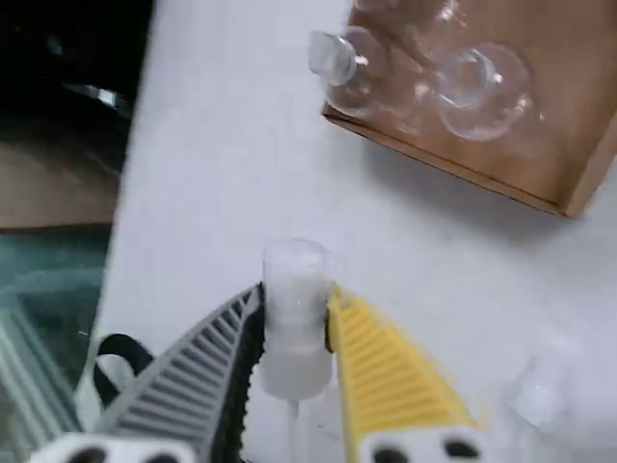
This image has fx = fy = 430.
in the picture how much farther away the white table located at (241, 155) is than the brown cardboard box located at (455, 170)
[A] 27.5 centimetres
[B] 12.8 centimetres
=> B
Point (455, 46) closer than point (327, 38)?
[A] No
[B] Yes
=> A
Work out how far point (579, 36) is from the camera's viewpoint.
[A] 47.4 centimetres
[B] 12.8 centimetres
[C] 24.6 centimetres
[D] 91.5 centimetres
=> C
What's the depth of point (177, 32) in this frame?
[A] 84.2 centimetres
[B] 45.0 centimetres
=> B
What's the range from the camera to point (526, 390)?
[A] 287.0 centimetres
[B] 27.2 centimetres
[C] 59.6 centimetres
[D] 130.8 centimetres
=> B
Where along the depth axis is point (165, 17), counting from the camera?
[A] 82.6 centimetres
[B] 46.2 centimetres
[C] 147.5 centimetres
[D] 25.9 centimetres
=> B
